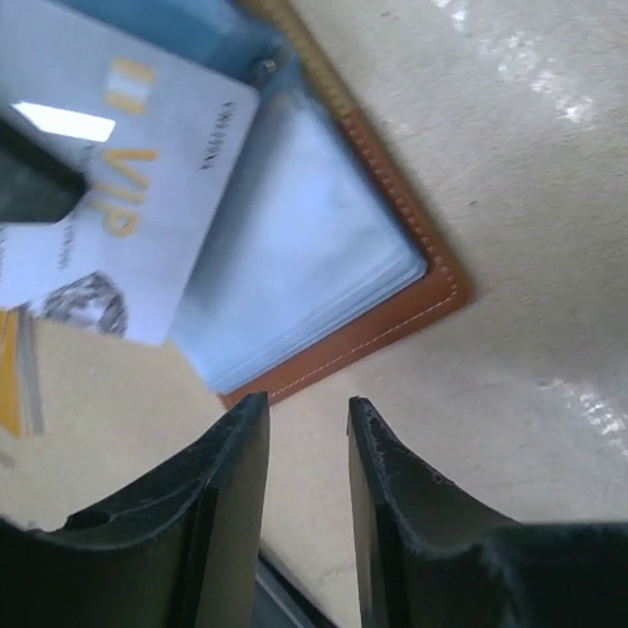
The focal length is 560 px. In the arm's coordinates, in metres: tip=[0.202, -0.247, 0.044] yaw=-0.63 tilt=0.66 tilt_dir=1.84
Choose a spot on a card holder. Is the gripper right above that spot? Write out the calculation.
Card holder: pixel (280, 319)
Going straight down, the gripper lands at: (357, 365)
Error right in the image ~ -0.024 m
Error up in the image ~ 0.012 m
Image right, in the arm's axes = (cos(yaw), sin(yaw)) = (cos(-0.63), sin(-0.63)) = (0.808, -0.589)
Image up, in the arm's axes = (-sin(yaw), cos(yaw)) = (0.589, 0.808)
Move = error right * image right + error up * image up = -0.024 * (0.808, -0.589) + 0.012 * (0.589, 0.808) = (-0.012, 0.024) m
Goal = tip + move = (0.202, -0.247) + (-0.012, 0.024) = (0.190, -0.223) m
Length of the move = sqrt((-0.012)**2 + 0.024**2) = 0.027 m
Lined up (within 0.02 m)? 0.027 >= 0.02, so no
